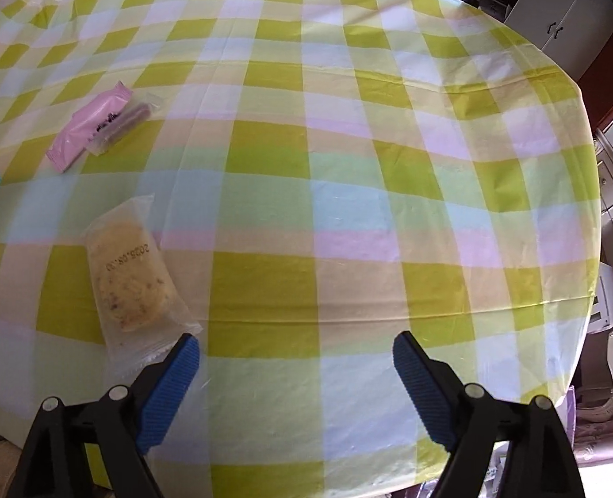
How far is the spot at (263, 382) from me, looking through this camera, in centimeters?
It's roughly 11.8 cm from the lens.
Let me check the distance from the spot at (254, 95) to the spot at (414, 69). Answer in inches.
I get 7.8 in.
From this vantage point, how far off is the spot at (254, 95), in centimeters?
About 20.7 cm from the camera.
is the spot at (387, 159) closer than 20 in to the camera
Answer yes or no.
yes
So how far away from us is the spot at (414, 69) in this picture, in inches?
It's roughly 10.1 in from the lens.
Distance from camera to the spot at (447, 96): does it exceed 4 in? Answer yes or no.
yes
